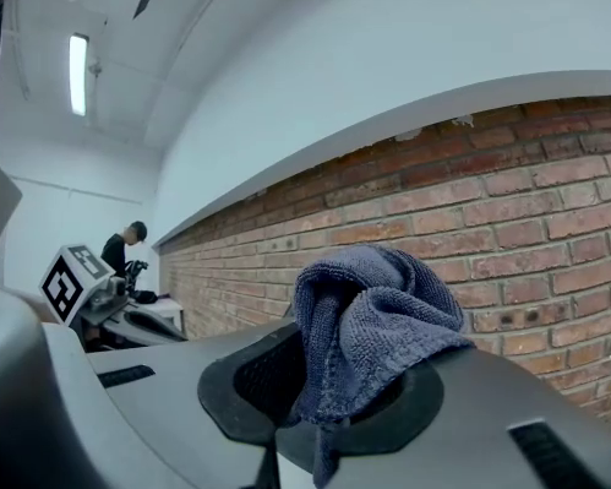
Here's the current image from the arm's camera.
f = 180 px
distance camera the spot at pixel [298, 254]
Measure in centimeters.
63.5 centimeters
Distance of the spot at pixel [304, 193] from the lens in centimeters?
63.4 centimeters
What's the distance between the spot at pixel [469, 132] and the spot at pixel [457, 257] in centimeters?
30.6 centimeters
I want to know how far the spot at pixel [452, 193] is from the spot at pixel [304, 193]. Measure in centimeters.
45.6 centimeters
what depth is the spot at pixel [457, 257] at
Measure in centimeters.
33.0 centimeters
Report the depth value at the spot at pixel [469, 132]. Measure in centimeters.
29.7 centimeters
